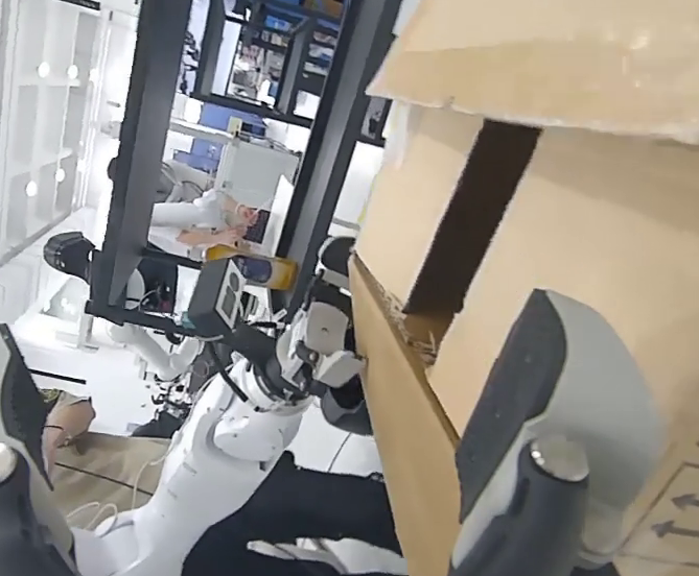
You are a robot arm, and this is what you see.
Question: What is the depth value of point (601, 482)? Use inches. Digits only.
Answer: 3.1

Question: From the camera, how far is point (319, 151)? Use inches. Digits only.
Answer: 39.4

Question: Who's closer to the camera, point (220, 339) or point (499, 405)?
Answer: point (499, 405)

Question: Please report the distance between the lens and point (623, 389). Use inches. Digits only.
Answer: 3.2

Question: What depth would a depth sensor at the camera report for point (91, 518)? Use inches. Digits only.
Answer: 35.5

Question: Range to point (261, 470)? Use inches. Digits only.
Answer: 23.1

